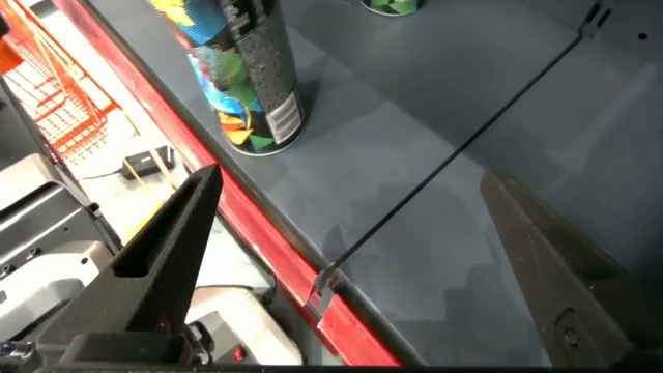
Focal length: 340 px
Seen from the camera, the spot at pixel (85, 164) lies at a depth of 1145 millimeters.
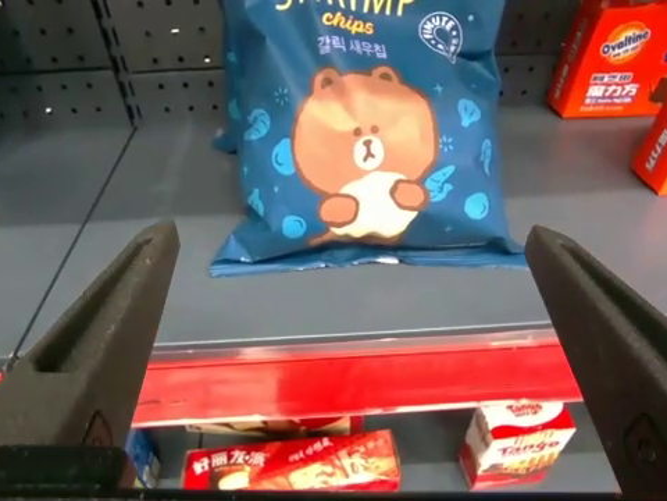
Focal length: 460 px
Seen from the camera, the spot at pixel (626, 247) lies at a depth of 313 millimeters.
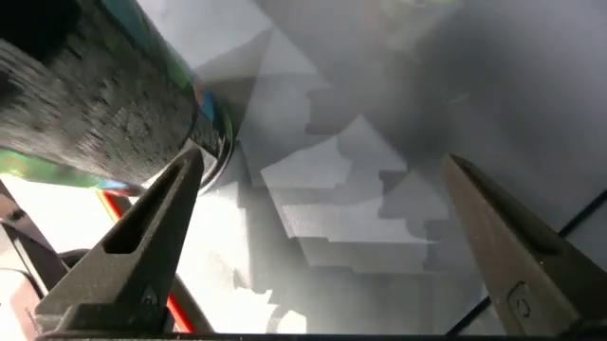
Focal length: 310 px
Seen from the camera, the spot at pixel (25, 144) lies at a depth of 78 millimeters.
